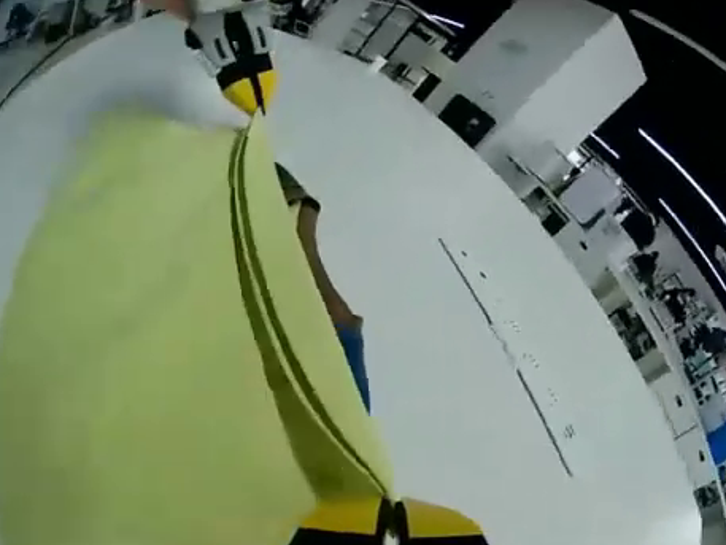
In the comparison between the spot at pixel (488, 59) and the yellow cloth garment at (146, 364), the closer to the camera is the yellow cloth garment at (146, 364).
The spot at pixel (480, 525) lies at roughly 5.7 inches from the camera.
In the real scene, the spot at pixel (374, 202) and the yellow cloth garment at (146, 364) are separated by 10.6 inches, point to point.
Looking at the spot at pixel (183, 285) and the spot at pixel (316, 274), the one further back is the spot at pixel (316, 274).
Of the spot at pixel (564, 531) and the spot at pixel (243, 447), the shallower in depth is the spot at pixel (243, 447).
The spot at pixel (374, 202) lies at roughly 13.5 inches from the camera.
